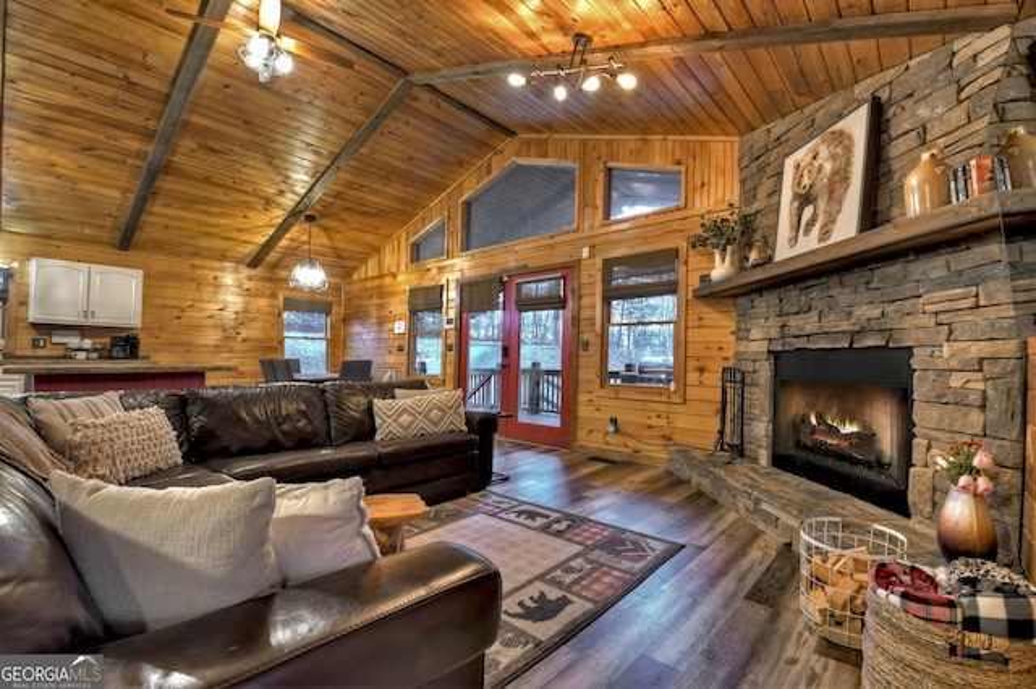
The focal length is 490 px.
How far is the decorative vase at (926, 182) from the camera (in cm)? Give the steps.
Edges: (926, 150), (926, 213)
Physical span ≈ 31.4 cm
Apparent span = 213 − 150 = 63 px
Depth = focal length × physical span ÷ apparent span = 490 × 31.4 ÷ 63 = 244.2 cm
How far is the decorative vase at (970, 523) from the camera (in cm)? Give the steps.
Edges: (953, 486), (953, 559)
Physical span ≈ 28.9 cm
Apparent span = 559 − 486 = 73 px
Depth = focal length × physical span ÷ apparent span = 490 × 28.9 ÷ 73 = 194.0 cm
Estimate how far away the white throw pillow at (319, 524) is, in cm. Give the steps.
Edges: (272, 539), (369, 516)
Physical span ≈ 22.1 cm
Apparent span = √((369 − 272)² + (539 − 516)²) = 100 px
Depth = focal length × physical span ÷ apparent span = 490 × 22.1 ÷ 100 = 108.3 cm
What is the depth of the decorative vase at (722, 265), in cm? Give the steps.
Edges: (727, 246), (727, 278)
Physical span ≈ 26.1 cm
Apparent span = 278 − 246 = 32 px
Depth = focal length × physical span ÷ apparent span = 490 × 26.1 ÷ 32 = 399.7 cm
